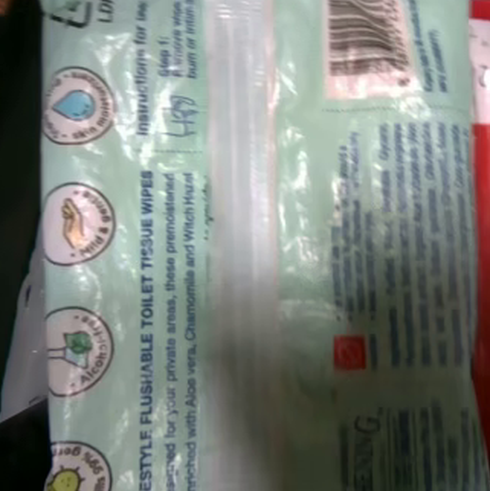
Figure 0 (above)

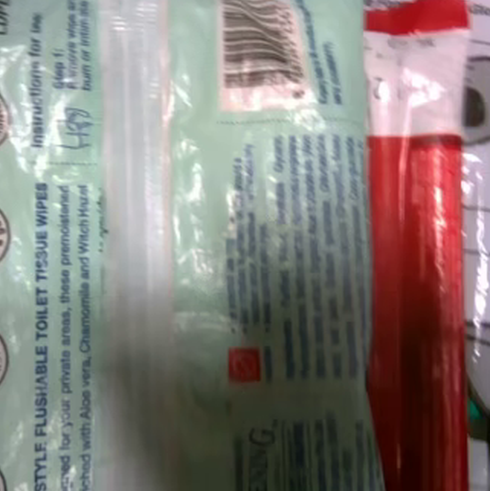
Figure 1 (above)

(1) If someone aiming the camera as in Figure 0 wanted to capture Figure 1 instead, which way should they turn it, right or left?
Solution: right
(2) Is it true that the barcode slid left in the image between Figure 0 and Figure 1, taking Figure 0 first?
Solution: yes
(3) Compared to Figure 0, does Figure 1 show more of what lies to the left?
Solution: no
